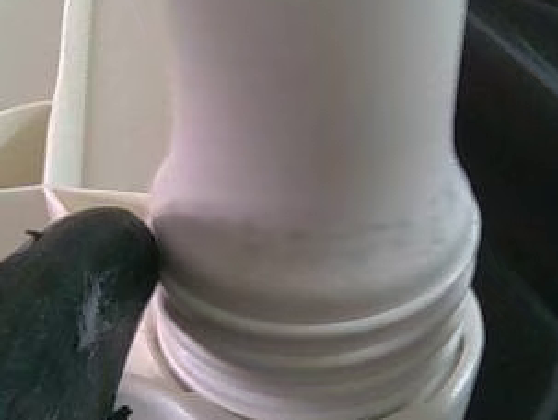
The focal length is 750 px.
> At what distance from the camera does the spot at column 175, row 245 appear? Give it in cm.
About 9.6 centimeters.
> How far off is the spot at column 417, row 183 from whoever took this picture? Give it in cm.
About 9.2 centimeters.
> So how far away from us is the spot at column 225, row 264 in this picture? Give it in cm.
About 9.3 centimeters.
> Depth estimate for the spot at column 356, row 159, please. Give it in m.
About 0.084 meters.
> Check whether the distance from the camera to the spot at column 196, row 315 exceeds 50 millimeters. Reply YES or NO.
YES.
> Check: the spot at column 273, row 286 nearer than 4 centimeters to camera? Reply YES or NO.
NO.
